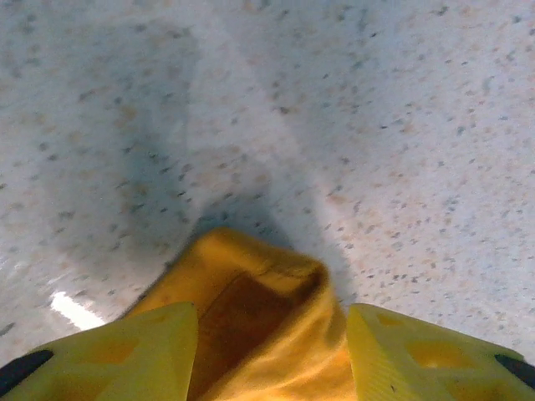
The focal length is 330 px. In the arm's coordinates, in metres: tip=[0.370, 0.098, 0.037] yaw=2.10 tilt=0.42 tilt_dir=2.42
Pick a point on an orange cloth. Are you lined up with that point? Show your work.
Orange cloth: pixel (273, 342)
Going straight down, the gripper lands at: (255, 293)
Offset right in the picture ≈ 0.000 m
Offset up in the picture ≈ -0.006 m
Picture right, in the arm's axes = (cos(yaw), sin(yaw)) = (cos(2.10), sin(2.10)) = (-0.505, 0.863)
Picture up, in the arm's axes = (-sin(yaw), cos(yaw)) = (-0.863, -0.505)
Move = offset right * picture right + offset up * picture up = 0.000 * (-0.505, 0.863) + (-0.006) * (-0.863, -0.505) = (0.005, 0.003) m
Target = tip + move = (0.370, 0.098) + (0.005, 0.003) = (0.375, 0.101) m
Distance to move = sqrt(0.005^2 + 0.003^2) = 0.006 m
Lined up (within 0.02 m)? 0.006 < 0.02, so yes
